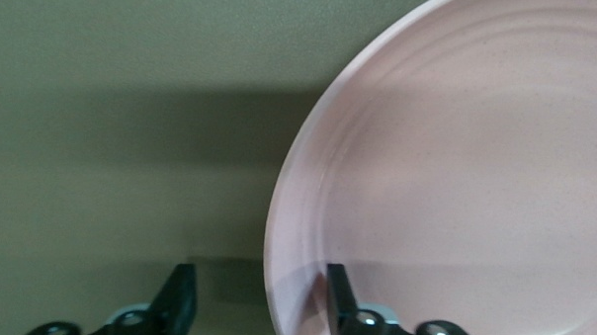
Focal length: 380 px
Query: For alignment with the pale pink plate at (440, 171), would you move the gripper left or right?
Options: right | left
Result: right
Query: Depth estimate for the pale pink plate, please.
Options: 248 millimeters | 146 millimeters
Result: 146 millimeters
